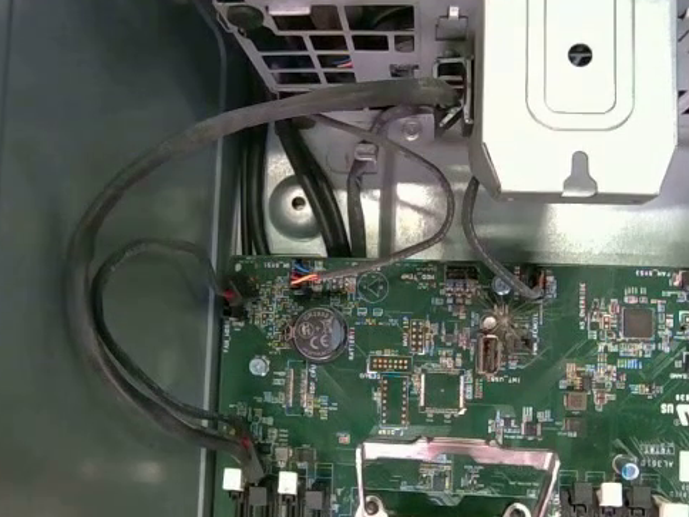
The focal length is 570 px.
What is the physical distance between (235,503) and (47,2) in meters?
0.175

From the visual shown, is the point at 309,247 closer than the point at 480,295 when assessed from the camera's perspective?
No

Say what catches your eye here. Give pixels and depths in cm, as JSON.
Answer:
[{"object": "cpu cover", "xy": [457, 466], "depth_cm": 21.0}]

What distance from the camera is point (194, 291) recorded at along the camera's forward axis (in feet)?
0.687

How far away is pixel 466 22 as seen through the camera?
0.530 feet

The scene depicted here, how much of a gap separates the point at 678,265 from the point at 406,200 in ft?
0.373

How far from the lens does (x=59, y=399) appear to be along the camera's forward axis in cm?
13.2

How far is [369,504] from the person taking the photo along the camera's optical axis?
21.2 centimetres

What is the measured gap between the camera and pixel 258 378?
0.738 ft

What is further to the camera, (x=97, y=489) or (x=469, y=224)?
(x=469, y=224)

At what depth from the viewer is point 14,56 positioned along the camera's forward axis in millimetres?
118

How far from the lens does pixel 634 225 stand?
225mm

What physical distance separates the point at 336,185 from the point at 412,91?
103 millimetres

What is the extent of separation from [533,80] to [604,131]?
0.072 ft

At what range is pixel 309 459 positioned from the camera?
21.8 centimetres

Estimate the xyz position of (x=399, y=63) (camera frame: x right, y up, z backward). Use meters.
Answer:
(0.019, 0.065, -0.192)

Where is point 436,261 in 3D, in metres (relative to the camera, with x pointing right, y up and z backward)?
(0.036, -0.001, -0.221)

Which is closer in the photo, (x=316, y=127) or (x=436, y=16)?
(x=436, y=16)
